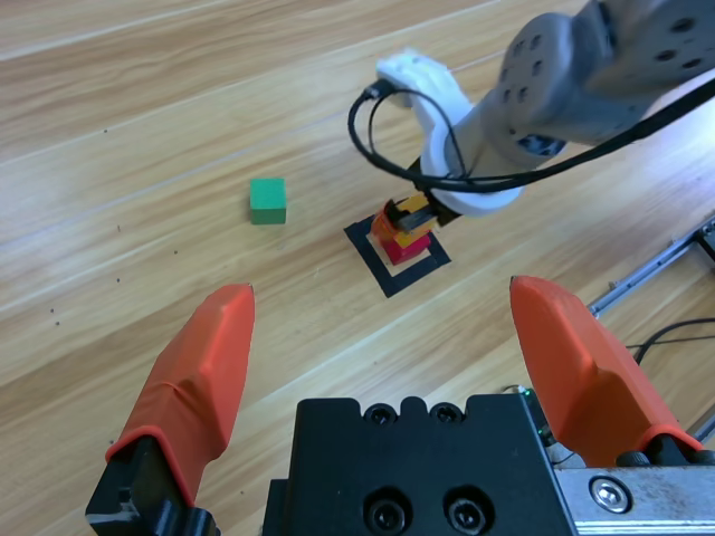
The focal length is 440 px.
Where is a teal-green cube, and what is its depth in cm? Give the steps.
Location: (269, 203)
Endpoints: (268, 179), (268, 223)
Span in the image = 223 − 179 = 44 px
Real span ≈ 5.2 cm
Depth = focal length × real span / span in the image = 440 × 5.2 / 44 = 52.0 cm
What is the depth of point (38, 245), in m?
0.478
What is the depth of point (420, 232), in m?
0.495
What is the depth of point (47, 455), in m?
0.414
